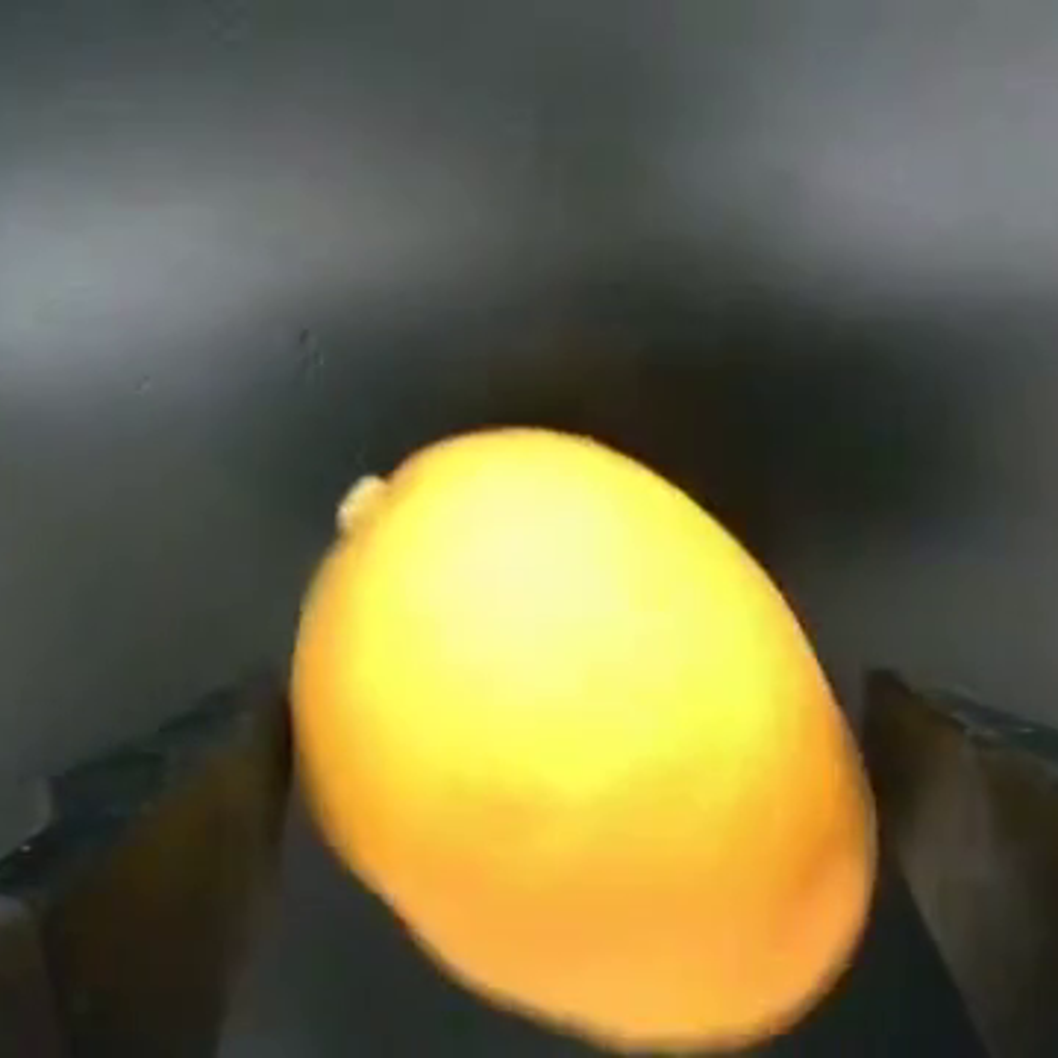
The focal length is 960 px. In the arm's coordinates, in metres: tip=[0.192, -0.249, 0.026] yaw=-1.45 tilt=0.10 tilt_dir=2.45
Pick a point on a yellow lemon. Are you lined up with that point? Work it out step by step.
Yellow lemon: at (583, 774)
Spot straight below the gripper: (584, 704)
Gap right in the picture ≈ 0.000 m
Gap up in the picture ≈ 0.007 m (measured in the arm's xy plane; from this camera angle, the point appears below the landing spot)
Picture right, in the arm's axes = (cos(yaw), sin(yaw)) = (cos(-1.45), sin(-1.45)) = (0.121, -0.993)
Picture up, in the arm's axes = (-sin(yaw), cos(yaw)) = (0.993, 0.121)
Move = gap right × picture right + gap up × picture up = 0.000 × (0.121, -0.993) + 0.007 × (0.993, 0.121) = (0.007, 0.001) m
Goal = tip + move = (0.192, -0.249) + (0.007, 0.001) = (0.199, -0.248) m
Length of the move = √(0.007² + 0.001²) = 0.007 m
Lined up (within 0.02 m)? 0.007 < 0.02, so yes
